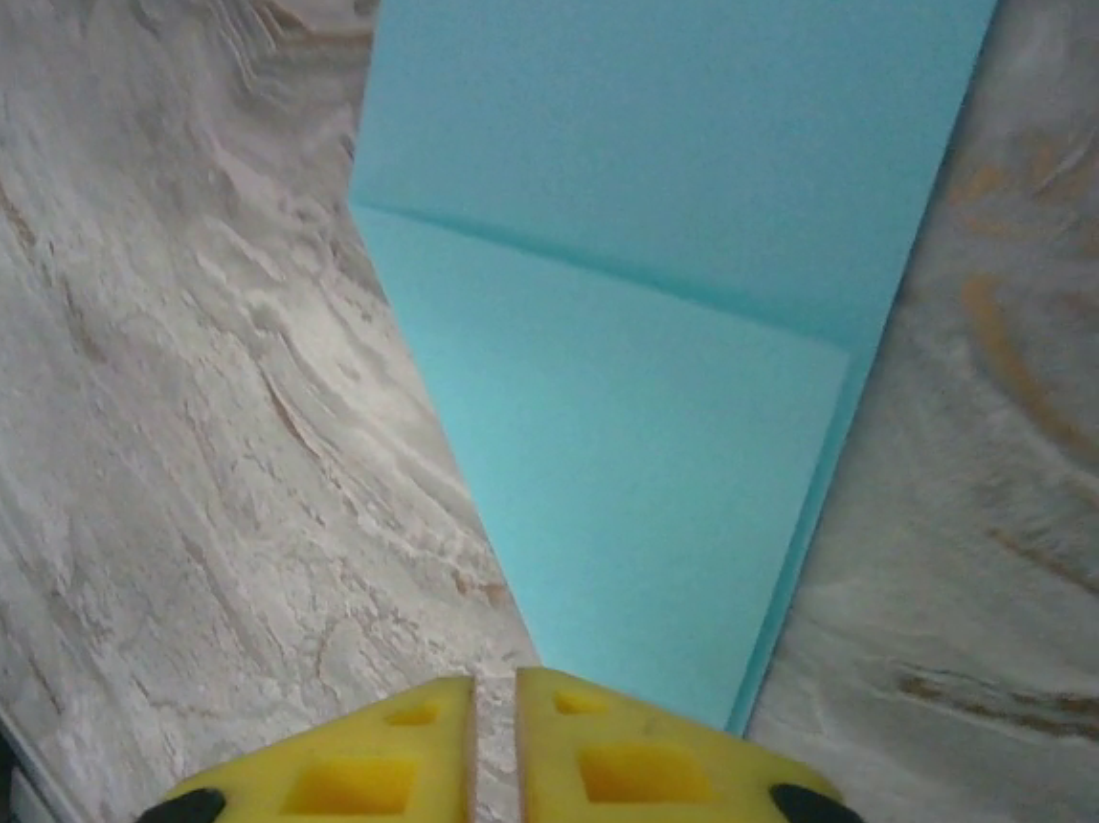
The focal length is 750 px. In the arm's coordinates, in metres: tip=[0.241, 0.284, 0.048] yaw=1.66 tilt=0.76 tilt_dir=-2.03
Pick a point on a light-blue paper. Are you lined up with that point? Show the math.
Light-blue paper: at (642, 186)
Spot straight below the gripper: (623, 635)
Offset right in the picture ≈ 0.005 m
Offset up in the picture ≈ 0.069 m
Picture right, in the arm's axes = (cos(yaw), sin(yaw)) = (cos(1.66), sin(1.66)) = (-0.089, 0.996)
Picture up, in the arm's axes = (-sin(yaw), cos(yaw)) = (-0.996, -0.089)
Move = offset right * picture right + offset up * picture up = 0.005 * (-0.089, 0.996) + 0.069 * (-0.996, -0.089) = (-0.069, -0.001) m
Goal = tip + move = (0.241, 0.284) + (-0.069, -0.001) = (0.172, 0.283) m
Distance to move = sqrt((-0.069)^2 + (-0.001)^2) = 0.069 m
Lined up (within 0.02 m)? 0.069 >= 0.02, so no
